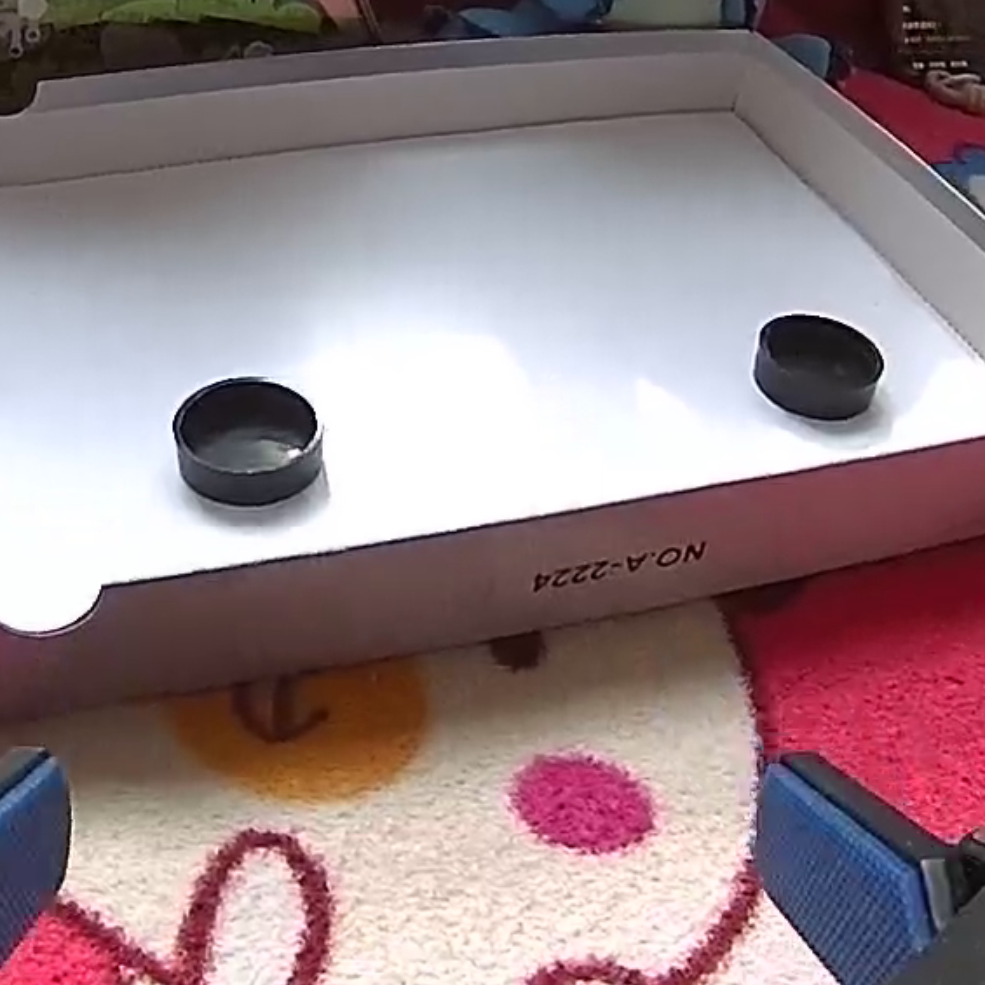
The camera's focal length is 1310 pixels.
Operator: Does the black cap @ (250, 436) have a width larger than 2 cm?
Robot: yes
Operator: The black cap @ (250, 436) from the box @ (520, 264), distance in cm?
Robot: Estimated: 11.4 cm.
